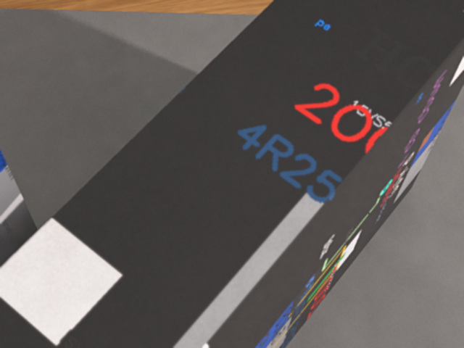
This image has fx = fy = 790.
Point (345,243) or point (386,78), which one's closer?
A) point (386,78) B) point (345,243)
A)
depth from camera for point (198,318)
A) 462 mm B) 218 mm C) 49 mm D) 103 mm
B)
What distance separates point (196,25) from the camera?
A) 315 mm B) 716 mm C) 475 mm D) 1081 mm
C)
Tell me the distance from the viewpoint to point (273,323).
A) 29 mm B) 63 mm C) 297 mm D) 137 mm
C)
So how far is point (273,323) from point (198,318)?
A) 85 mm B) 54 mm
A)
